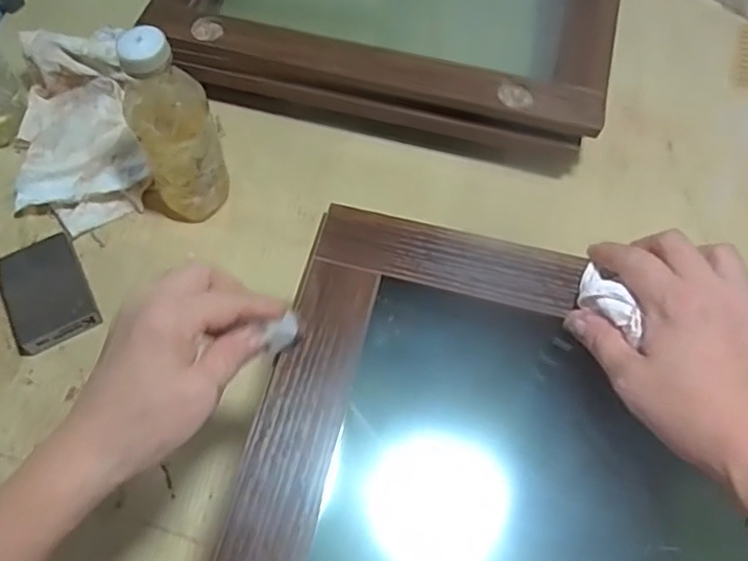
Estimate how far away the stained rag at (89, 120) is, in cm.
65.9
